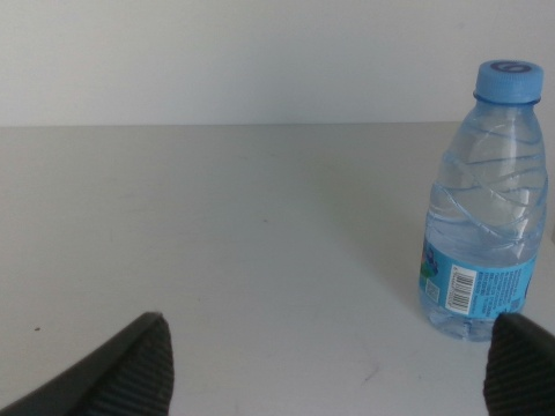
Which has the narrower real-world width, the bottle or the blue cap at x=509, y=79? The blue cap
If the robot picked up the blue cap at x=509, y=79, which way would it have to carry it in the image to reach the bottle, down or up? Down
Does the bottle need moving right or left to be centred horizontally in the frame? Left
